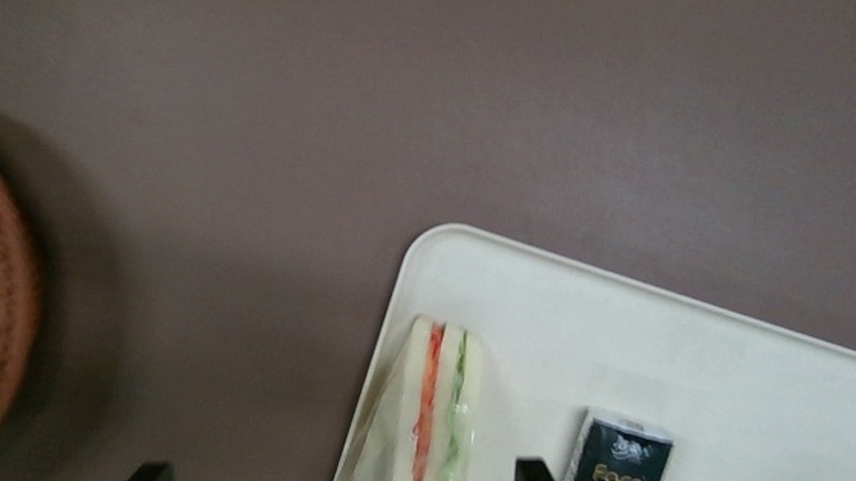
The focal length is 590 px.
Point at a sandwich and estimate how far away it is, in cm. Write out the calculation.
Location: (411, 468)
Opposite edges: (365, 436), (469, 453)
Apparent size = √((469 − 365)² + (453 − 436)²) = 105 px
Physical size ≈ 7.1 cm
Depth = focal length × physical size / apparent size = 590 × 7.1 / 105 = 39.9 cm
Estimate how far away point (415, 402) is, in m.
0.369
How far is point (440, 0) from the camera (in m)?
0.386
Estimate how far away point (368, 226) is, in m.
0.398
